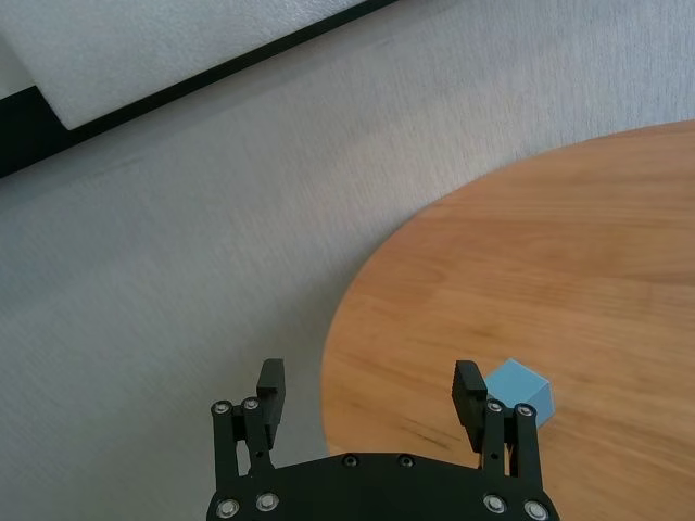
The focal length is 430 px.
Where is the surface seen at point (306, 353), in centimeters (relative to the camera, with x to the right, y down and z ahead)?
(-5.0, 12.3, 59.5)

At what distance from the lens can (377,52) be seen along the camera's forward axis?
0.471m

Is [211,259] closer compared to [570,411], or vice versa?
[570,411]

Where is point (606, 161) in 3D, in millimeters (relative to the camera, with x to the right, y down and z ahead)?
(308, -121, 493)

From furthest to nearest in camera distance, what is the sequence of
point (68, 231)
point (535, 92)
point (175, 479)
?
point (175, 479) > point (535, 92) > point (68, 231)

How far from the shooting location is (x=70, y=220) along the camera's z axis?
0.432m

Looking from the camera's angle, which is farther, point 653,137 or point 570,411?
point 653,137

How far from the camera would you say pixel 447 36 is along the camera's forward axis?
0.490 metres

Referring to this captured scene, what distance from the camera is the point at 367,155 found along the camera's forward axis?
515 millimetres

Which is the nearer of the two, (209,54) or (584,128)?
(209,54)

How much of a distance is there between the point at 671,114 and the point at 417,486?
2.595 ft

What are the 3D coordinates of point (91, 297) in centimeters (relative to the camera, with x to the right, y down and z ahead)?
(-27.8, 3.7, 47.0)

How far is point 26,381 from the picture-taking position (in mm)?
480

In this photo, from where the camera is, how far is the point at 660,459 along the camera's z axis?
0.226 meters

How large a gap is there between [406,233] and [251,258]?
0.192 meters

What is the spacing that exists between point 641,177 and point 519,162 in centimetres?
15.7

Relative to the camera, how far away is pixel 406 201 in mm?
556

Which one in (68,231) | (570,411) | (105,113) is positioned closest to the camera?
(570,411)

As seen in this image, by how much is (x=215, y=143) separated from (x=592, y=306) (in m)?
0.386

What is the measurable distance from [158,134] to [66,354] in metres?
0.274

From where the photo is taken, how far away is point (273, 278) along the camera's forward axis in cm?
53.5

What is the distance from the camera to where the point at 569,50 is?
21.67 inches

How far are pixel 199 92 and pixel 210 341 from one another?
294 millimetres
